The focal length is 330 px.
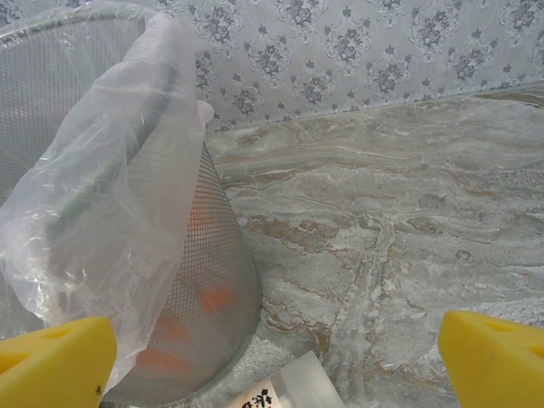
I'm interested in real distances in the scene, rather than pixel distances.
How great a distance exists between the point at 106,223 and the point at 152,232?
0.090 ft

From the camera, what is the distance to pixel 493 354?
72 mm

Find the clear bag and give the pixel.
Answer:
(111,170)

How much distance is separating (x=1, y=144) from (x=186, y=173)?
23.6 centimetres

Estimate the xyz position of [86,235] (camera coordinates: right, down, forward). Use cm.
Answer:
(-6.1, 1.0, 10.8)

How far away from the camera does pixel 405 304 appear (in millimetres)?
340

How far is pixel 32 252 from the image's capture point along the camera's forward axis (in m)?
0.10

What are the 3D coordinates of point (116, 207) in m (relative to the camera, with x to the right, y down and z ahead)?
(-0.057, 0.001, 0.121)

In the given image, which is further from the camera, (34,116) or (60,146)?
(34,116)

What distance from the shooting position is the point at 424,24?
44.8cm

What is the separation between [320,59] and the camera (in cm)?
49.3

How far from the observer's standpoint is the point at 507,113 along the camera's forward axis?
463 millimetres

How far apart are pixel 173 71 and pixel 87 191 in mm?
81

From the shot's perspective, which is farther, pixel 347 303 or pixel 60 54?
pixel 347 303

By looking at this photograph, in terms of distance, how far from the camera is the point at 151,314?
154 mm

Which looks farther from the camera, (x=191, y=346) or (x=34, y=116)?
(x=34, y=116)

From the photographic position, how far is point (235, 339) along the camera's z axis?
1.048ft

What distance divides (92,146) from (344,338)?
300 mm
